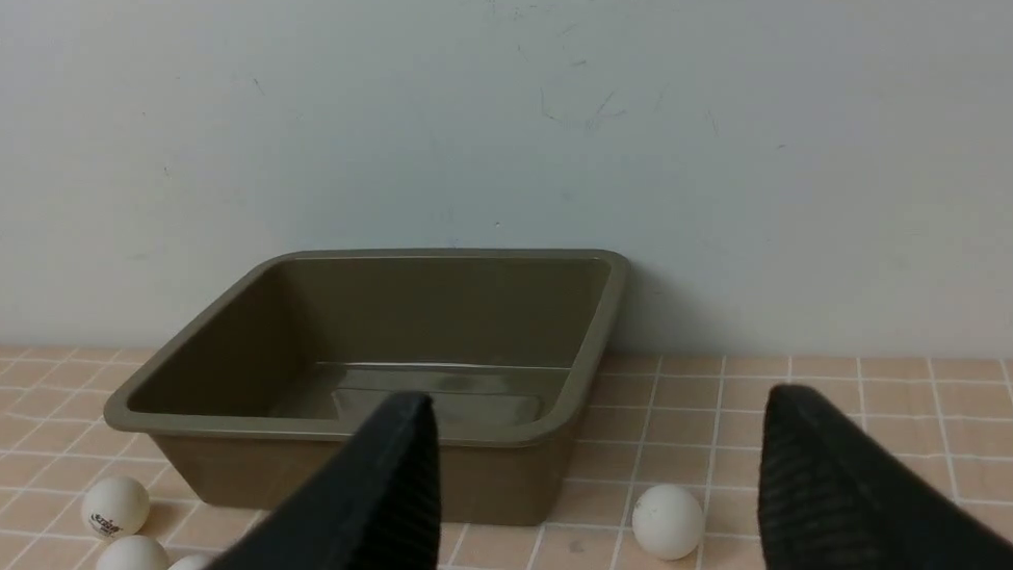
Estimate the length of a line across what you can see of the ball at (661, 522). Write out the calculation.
True size ≈ 4.0 cm
Edges: (631, 522), (703, 522)
Size in the image = 703 − 631 = 72 px
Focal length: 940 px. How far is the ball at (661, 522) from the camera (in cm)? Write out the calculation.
Distance = focal length × true size ÷ size in the image = 940 × 4.0 ÷ 72 = 52.2 cm
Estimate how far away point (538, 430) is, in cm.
51.0
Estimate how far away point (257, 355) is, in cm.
71.6
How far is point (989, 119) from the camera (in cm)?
60.3
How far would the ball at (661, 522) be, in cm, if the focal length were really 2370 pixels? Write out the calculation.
Distance = focal length × true size ÷ size in the image = 2370 × 4.0 ÷ 72 = 131.7 cm
